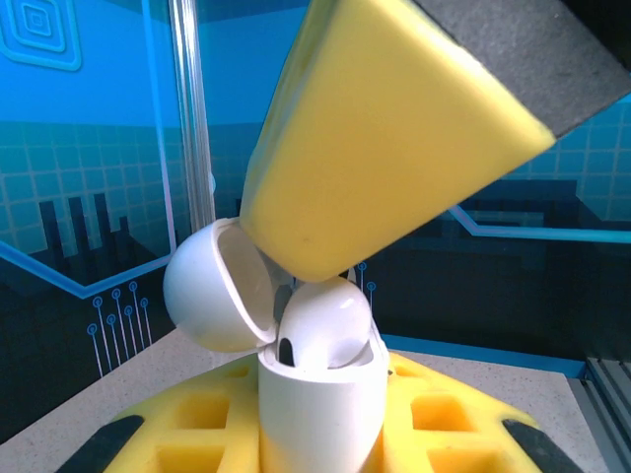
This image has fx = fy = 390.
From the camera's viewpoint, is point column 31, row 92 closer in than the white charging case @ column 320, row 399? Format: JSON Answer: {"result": false}
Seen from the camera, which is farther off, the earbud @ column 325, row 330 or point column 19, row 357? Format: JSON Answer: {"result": "point column 19, row 357"}
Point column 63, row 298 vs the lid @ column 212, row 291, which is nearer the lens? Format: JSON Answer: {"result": "lid @ column 212, row 291"}
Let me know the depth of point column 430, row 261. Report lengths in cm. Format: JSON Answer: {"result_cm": 68.9}
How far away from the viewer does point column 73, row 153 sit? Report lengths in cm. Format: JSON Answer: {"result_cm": 56.6}
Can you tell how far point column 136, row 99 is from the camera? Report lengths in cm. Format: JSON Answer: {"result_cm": 66.8}
